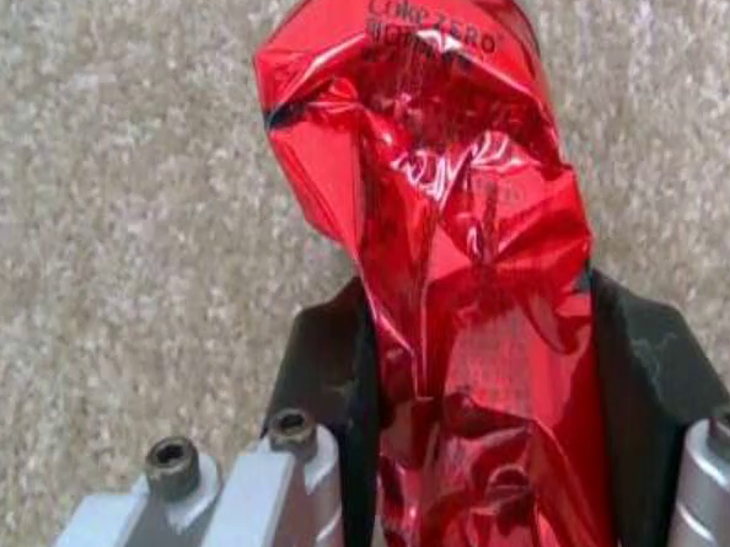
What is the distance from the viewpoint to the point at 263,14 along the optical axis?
0.597ft

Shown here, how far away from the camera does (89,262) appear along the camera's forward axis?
17.2 cm

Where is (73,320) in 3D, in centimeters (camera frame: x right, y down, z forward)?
(-7.7, 1.0, 16.8)

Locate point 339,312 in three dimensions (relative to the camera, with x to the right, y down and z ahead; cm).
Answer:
(-0.4, 0.5, 11.2)

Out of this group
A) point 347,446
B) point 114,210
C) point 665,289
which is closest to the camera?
point 347,446

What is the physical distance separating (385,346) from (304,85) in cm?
3.8

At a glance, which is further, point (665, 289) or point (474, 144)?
point (665, 289)

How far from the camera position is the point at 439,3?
0.106 metres

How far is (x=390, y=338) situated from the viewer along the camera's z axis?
10.9 centimetres

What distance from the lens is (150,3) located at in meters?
0.190

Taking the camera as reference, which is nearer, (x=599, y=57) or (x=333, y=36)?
(x=333, y=36)

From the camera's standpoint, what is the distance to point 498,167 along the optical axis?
107mm

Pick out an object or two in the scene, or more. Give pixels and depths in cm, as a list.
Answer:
- can (455, 273): 10.6 cm

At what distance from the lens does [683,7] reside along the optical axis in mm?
164

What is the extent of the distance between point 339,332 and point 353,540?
27mm

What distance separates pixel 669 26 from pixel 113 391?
168 millimetres

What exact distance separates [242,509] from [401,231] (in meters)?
0.049

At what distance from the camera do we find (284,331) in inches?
6.05
